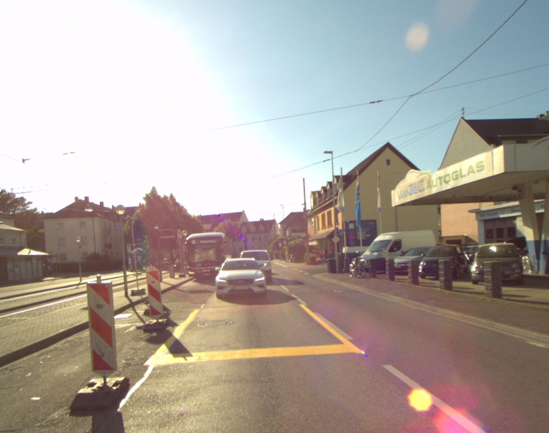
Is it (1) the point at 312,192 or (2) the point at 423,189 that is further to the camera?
(1) the point at 312,192

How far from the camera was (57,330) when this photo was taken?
815 centimetres

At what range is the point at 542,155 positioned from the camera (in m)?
10.8

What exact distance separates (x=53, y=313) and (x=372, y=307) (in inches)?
424

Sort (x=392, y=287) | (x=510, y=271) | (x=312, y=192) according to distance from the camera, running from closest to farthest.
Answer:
(x=510, y=271) < (x=392, y=287) < (x=312, y=192)

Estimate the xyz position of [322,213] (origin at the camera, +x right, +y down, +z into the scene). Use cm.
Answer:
(660, -11, 4988)

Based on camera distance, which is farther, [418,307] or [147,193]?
[147,193]

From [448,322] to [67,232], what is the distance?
238 ft

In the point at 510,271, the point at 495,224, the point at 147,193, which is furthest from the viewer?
the point at 147,193

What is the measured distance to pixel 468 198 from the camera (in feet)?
61.8

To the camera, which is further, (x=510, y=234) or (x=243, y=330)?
(x=510, y=234)

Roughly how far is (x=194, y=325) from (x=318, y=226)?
45.4m

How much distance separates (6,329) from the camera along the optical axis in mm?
9617

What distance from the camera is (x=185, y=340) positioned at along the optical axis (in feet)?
22.5

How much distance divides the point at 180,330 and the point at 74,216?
2703 inches

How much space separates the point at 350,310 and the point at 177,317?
4.88 metres

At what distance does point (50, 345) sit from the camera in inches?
267

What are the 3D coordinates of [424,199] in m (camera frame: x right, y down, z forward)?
(7.40, -0.74, 18.04)

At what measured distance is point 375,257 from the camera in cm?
2118

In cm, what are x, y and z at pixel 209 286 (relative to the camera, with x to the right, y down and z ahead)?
(-361, 395, 1957)

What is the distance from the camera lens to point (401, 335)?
6.90m

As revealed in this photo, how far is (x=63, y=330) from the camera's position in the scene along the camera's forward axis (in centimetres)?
794

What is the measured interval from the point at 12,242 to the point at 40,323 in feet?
117
